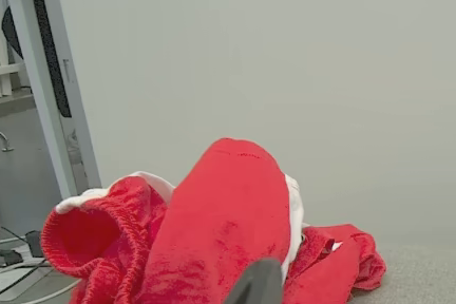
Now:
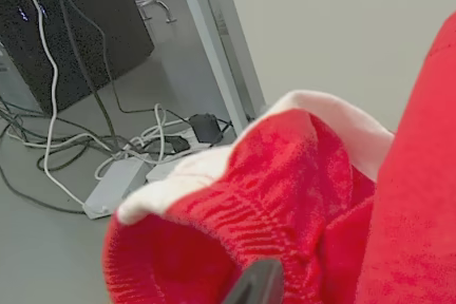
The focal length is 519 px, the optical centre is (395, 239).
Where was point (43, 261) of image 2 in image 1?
out of view
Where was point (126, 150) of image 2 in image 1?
out of view
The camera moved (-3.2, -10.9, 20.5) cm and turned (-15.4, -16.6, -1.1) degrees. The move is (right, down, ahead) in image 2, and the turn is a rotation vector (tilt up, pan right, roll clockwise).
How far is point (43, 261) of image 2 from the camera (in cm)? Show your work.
Match in image 1: out of view, so can't triangulate
Depth ≈ 98.4 cm
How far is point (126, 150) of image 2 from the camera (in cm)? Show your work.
Match in image 1: out of view, so can't triangulate
Depth ≈ 119.8 cm
